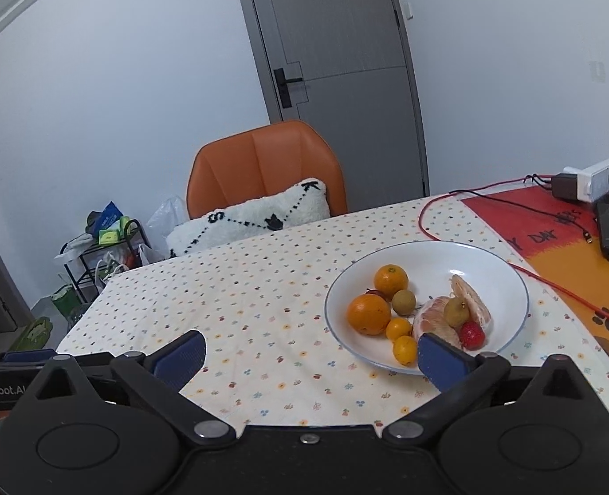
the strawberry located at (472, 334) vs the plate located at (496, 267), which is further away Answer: the plate
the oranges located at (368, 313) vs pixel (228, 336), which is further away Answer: pixel (228, 336)
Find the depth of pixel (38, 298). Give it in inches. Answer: approx. 86.3 in
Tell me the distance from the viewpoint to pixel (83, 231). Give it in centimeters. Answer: approx. 198.6 cm
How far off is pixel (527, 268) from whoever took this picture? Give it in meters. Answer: approx. 0.343 m
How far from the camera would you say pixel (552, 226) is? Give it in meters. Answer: approx. 0.416 m
